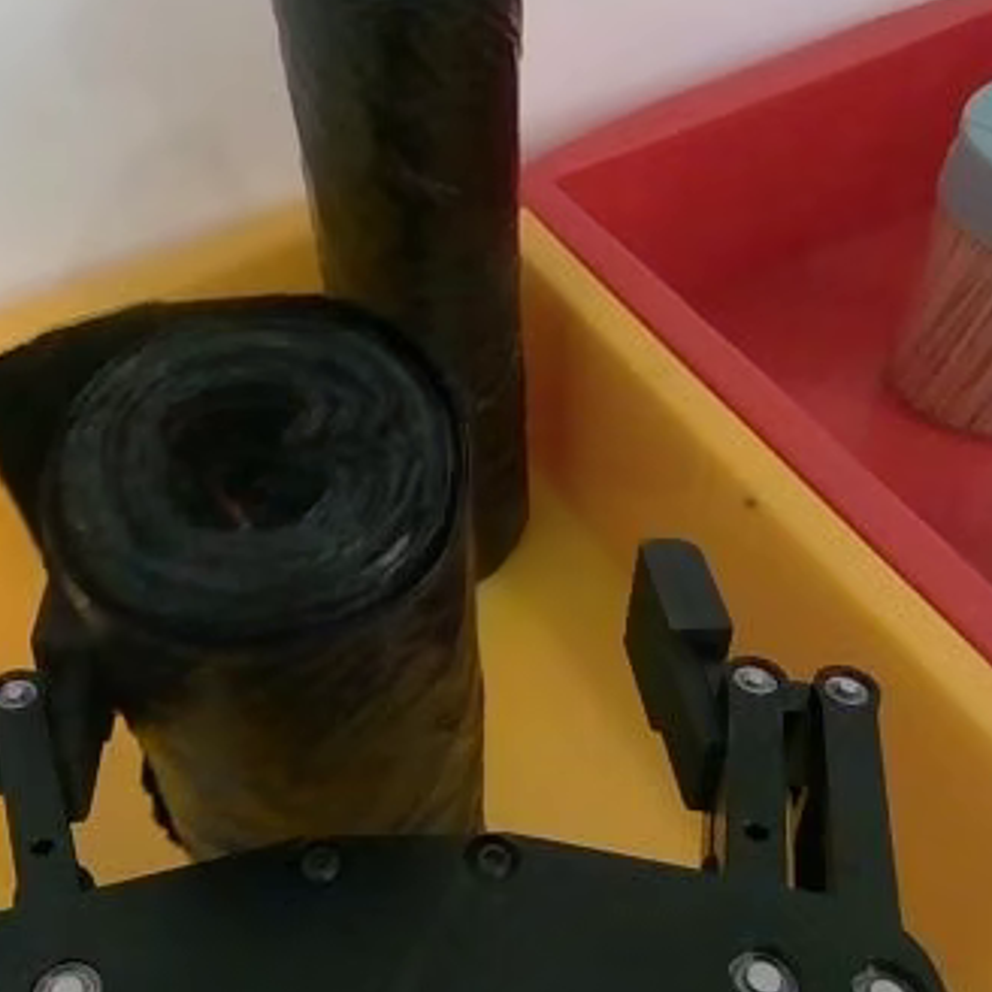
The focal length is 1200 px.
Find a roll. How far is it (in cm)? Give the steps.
Location: (237, 473)
Opposite edges: (63, 592), (470, 553)
Size in pixels = √((470 − 63)² + (592 − 553)²) = 409 px
Real size ≈ 4.0 cm
Depth = focal length × real size / size in pixels = 1200 × 4.0 / 409 = 11.7 cm
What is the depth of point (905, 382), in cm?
32.5
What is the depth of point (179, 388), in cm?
12.8
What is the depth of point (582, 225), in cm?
29.0
